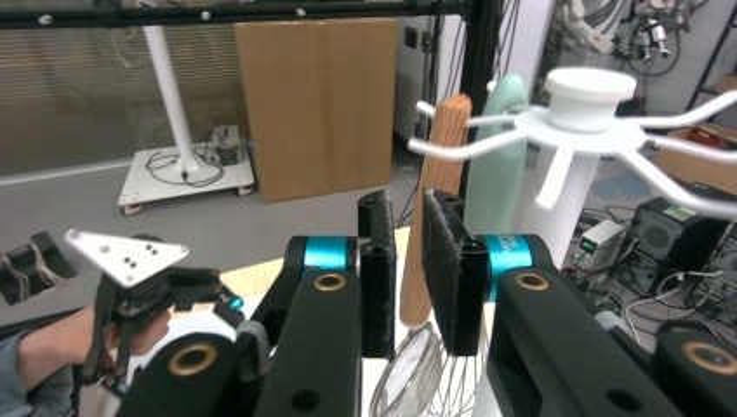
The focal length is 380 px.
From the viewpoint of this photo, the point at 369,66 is 1.84 m away.
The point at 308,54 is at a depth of 1.71 m.
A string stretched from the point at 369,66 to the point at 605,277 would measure 1.39 m.
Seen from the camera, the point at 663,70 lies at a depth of 2.61 m.
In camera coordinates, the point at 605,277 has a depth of 1.51 m.
